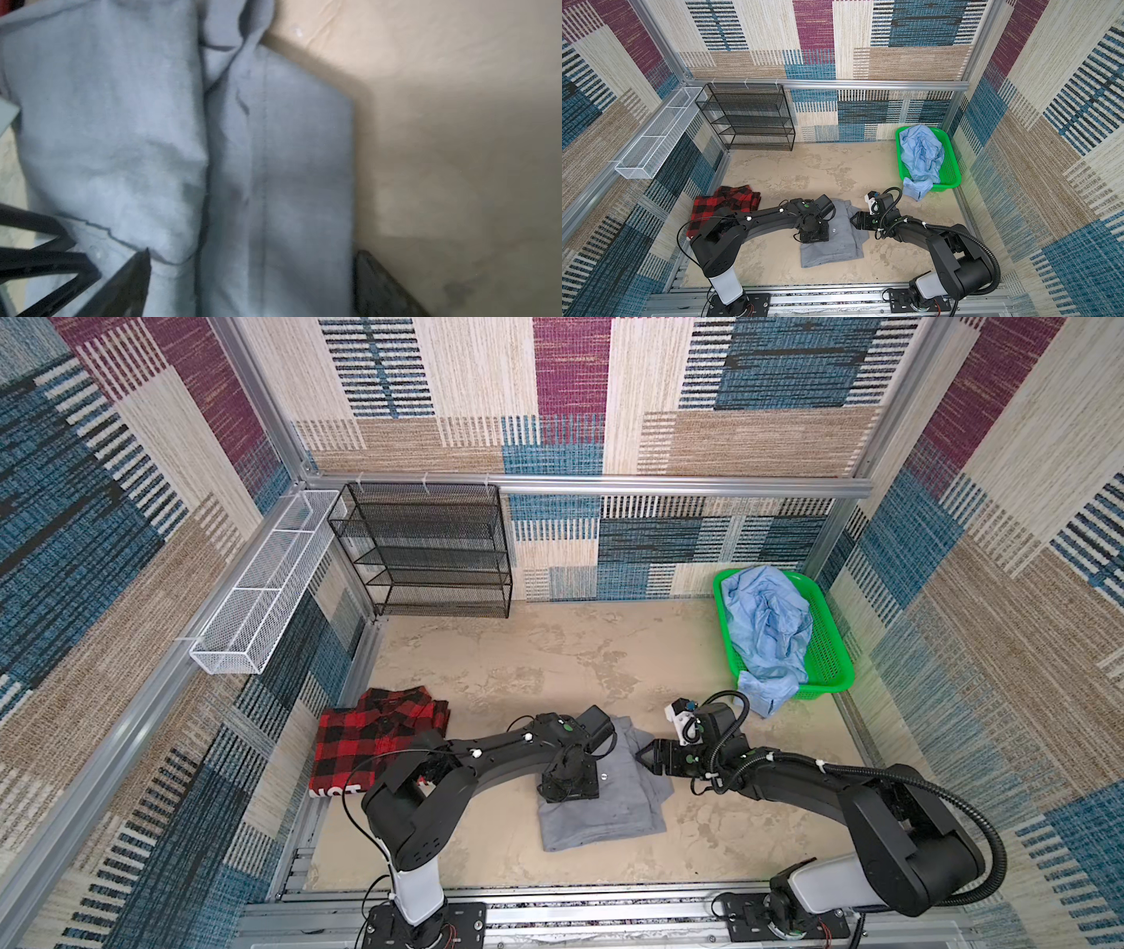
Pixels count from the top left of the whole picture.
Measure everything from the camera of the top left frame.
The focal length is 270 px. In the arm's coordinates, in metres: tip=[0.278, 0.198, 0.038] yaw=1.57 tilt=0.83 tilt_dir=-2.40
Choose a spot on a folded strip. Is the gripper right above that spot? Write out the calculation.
Folded strip: pixel (286, 151)
Where the gripper would land: (264, 260)
Offset right in the picture: about 0.010 m
Offset up in the picture: about 0.039 m
Picture right, in the arm's axes = (cos(yaw), sin(yaw)) = (cos(1.57), sin(1.57)) = (0.001, 1.000)
Picture up, in the arm's axes = (-sin(yaw), cos(yaw)) = (-1.000, 0.001)
Move = offset right * picture right + offset up * picture up = 0.010 * (0.001, 1.000) + 0.039 * (-1.000, 0.001) = (-0.039, 0.010) m
New position = tip + move = (0.278, 0.198) + (-0.039, 0.010) = (0.239, 0.208) m
Length of the move = sqrt((-0.039)^2 + 0.010^2) = 0.040 m
Lined up (within 0.02 m)? 0.040 >= 0.02, so no
